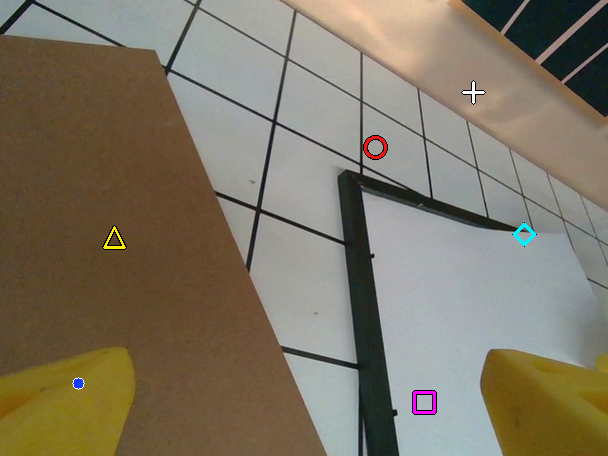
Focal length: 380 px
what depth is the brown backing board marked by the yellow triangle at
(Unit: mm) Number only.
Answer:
225
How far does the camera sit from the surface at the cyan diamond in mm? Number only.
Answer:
499
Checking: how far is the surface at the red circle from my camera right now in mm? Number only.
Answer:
409
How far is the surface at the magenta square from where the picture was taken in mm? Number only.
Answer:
290
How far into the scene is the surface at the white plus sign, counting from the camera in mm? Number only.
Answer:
531
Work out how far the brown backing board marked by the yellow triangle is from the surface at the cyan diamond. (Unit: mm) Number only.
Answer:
494
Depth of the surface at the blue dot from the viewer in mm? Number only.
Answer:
73
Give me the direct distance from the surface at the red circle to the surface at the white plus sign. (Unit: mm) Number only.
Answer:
231
